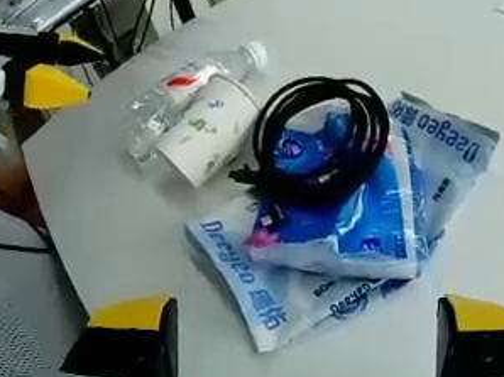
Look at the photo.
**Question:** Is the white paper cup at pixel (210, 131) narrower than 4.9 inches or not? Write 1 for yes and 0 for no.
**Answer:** 1

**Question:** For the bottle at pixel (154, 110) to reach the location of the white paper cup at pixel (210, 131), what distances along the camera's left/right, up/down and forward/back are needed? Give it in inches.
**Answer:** right by 2.7, down by 0.8 and back by 2.0

